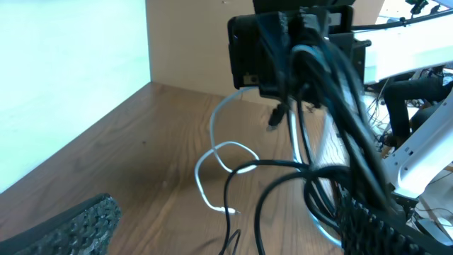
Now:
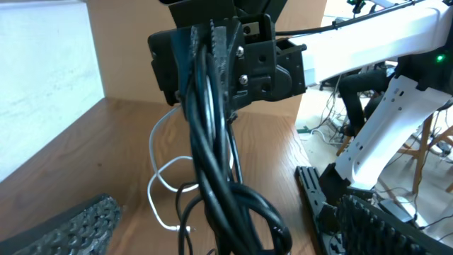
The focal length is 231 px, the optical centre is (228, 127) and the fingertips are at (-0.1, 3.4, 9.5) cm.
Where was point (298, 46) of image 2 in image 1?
[361, 41]
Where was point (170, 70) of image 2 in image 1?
[245, 55]
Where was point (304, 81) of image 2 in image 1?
[363, 78]
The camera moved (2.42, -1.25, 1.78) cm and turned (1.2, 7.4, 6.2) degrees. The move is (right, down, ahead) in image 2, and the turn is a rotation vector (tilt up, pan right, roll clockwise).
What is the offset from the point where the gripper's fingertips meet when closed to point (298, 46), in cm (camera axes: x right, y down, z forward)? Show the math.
Same point in image 1: (361, 41)
Lens distortion: small
Without the rotation = (361, 41) rotated by (-1.2, -7.4, -6.2) degrees = (314, 40)
Parallax in x = 314 - 298 = 16 px
Pixels from centre = 314 - 228 = 86 px
Depth = (focal length * move right - pixels from centre * move ahead) / parallax = (231 * 2.42 - 86 * 1.78) / 16 = (559.02 - 153.08) / 16 = 405.94 / 16 = 25.4 cm
Right of the camera = (x - centre x) * depth / focal length = (298 - 228) * 25.4 / 231 = 7.7 cm
Down from the camera = (y - centre y) * depth / focal length = (46 - 127) * 25.4 / 231 = -8.9 cm
Offset = (right, down, depth) - fingertips = (7.7, -8.9, 25.4) - (-0.1, 3.4, 9.5) = (7.8, -12.3, 15.9) cm
If I closed now, would that point be between the fingertips? no
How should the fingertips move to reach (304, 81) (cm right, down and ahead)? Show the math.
Same point in image 1: (363, 78)
Lens distortion: small, but the parallax is too slight for a reliable depth
Depth ~ 26.6 cm
Right of the camera = (x - centre x) * depth / focal length = (304 - 228) * 26.6 / 231 = 8.8 cm
Down from the camera = (y - centre y) * depth / focal length = (81 - 127) * 26.6 / 231 = -5.3 cm
Offset = (right, down, depth) - fingertips = (8.8, -5.3, 26.6) - (-0.1, 3.4, 9.5) = (8.9, -8.7, 17.1) cm
If I closed now, would that point be between the fingertips? no
